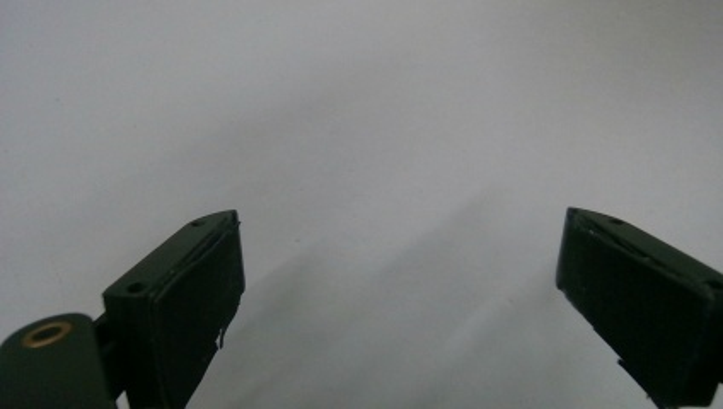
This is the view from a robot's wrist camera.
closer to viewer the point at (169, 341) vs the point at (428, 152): The point at (169, 341).
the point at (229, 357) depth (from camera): 4 in.
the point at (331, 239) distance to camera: 5 in.
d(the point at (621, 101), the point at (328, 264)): 5 in.
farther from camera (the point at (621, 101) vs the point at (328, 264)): The point at (621, 101).
